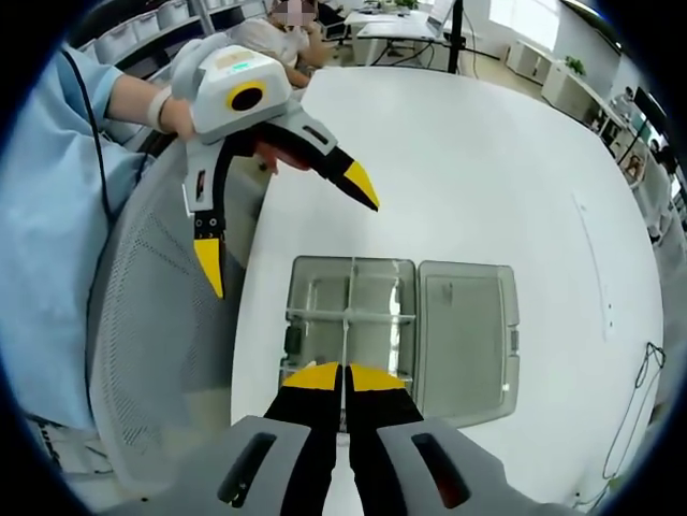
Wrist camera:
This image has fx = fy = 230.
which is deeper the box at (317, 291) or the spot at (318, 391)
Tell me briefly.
Looks like the box at (317, 291).
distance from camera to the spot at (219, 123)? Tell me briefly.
Around 0.120 m.
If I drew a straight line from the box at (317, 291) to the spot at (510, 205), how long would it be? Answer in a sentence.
They're about 0.301 m apart.
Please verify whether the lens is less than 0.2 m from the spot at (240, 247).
No.
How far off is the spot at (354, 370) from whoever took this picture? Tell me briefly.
Estimated at 0.101 m.
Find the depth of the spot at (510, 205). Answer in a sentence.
It's 0.264 m away.
